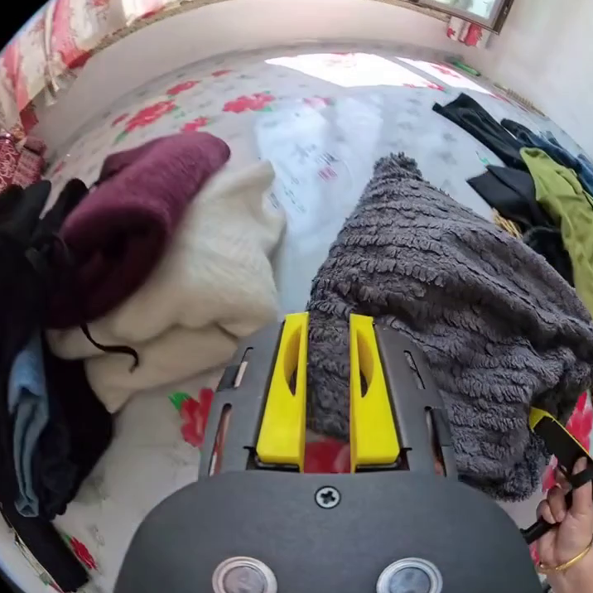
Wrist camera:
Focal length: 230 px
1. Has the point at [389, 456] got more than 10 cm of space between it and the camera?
no
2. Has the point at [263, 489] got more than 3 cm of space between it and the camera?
yes
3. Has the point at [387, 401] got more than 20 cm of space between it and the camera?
no
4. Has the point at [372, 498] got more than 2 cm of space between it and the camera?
yes
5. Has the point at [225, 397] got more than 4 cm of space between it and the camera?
yes
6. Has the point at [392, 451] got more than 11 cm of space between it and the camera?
no
